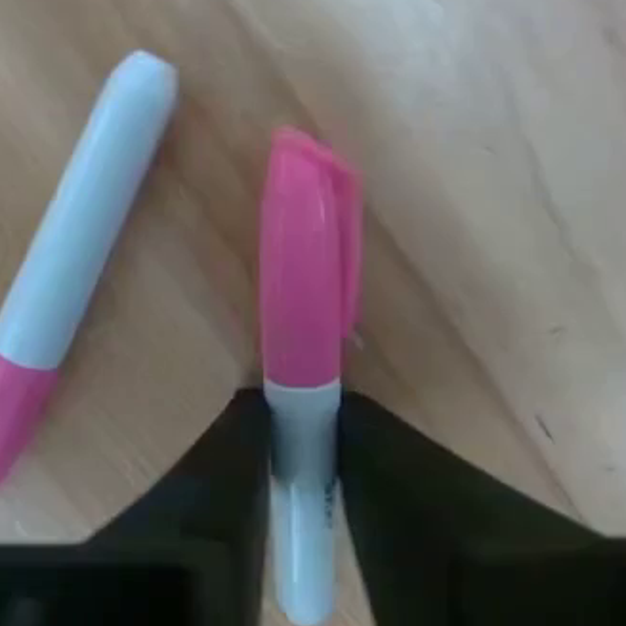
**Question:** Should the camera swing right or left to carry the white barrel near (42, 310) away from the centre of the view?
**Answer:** Right.

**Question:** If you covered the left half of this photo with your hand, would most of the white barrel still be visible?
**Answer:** No.

